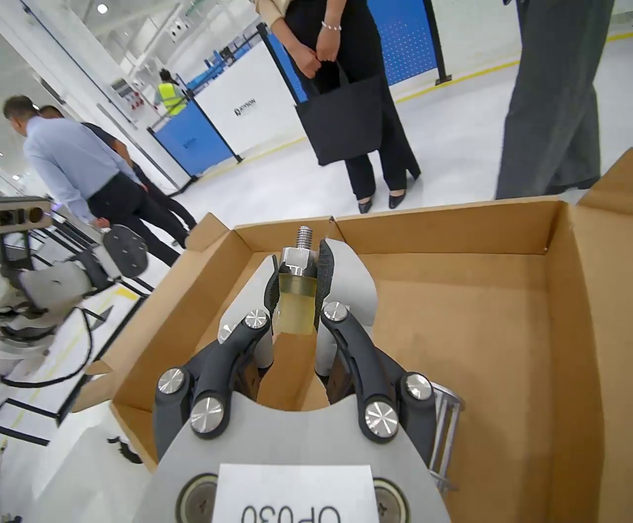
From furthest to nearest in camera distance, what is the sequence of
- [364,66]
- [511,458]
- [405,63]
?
[405,63]
[364,66]
[511,458]

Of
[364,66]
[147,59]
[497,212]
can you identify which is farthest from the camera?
[147,59]

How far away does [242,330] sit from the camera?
8.1 cm

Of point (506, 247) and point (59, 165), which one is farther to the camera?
point (59, 165)

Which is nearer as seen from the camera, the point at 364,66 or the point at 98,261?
the point at 98,261

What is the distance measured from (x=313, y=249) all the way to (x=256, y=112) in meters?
3.616

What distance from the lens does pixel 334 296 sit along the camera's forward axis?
0.100m

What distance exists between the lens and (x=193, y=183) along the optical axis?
4.407 meters

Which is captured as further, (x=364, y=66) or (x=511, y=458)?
(x=364, y=66)

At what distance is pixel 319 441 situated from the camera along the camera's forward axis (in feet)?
0.177

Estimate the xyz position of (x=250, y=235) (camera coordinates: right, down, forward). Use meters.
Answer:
(-0.100, -0.045, 0.437)

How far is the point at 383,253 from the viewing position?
31.5 cm

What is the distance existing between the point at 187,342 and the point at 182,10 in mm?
5422

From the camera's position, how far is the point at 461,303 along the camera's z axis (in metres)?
0.229

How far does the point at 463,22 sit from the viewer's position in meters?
1.834

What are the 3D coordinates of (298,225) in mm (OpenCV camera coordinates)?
(-10, -51, 355)

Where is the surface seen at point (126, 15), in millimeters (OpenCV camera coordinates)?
(-2904, -4066, 3513)

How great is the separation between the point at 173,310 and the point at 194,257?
242 millimetres

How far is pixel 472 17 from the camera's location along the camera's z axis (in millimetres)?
1795

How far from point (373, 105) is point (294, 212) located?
1.154 metres

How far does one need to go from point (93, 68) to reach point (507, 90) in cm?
474.8

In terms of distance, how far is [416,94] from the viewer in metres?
2.087

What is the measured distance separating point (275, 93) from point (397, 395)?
3692mm
